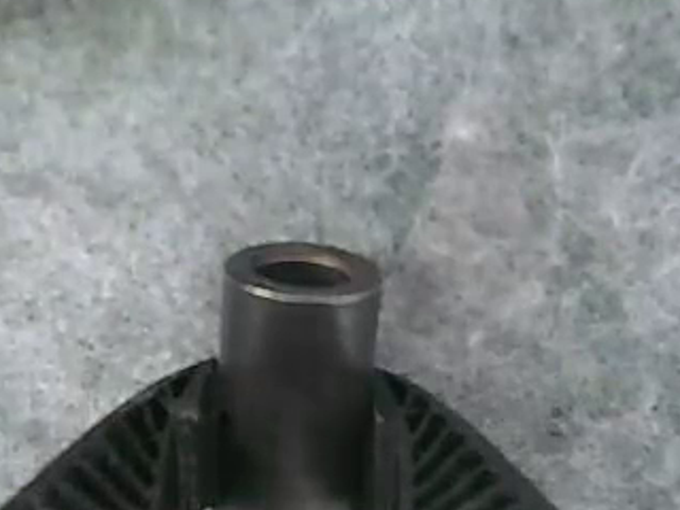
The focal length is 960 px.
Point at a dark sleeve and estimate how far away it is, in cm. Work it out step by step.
Pixel: (300, 338)
Edges: (215, 402), (374, 405)
Apparent span = √((374 - 215)² + (405 - 402)²) = 159 px
Real span ≈ 1.9 cm
Depth = focal length × real span / apparent span = 960 × 1.9 / 159 = 11.5 cm
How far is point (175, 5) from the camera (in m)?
0.124
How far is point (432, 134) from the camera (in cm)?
12.6
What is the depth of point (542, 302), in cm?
12.9
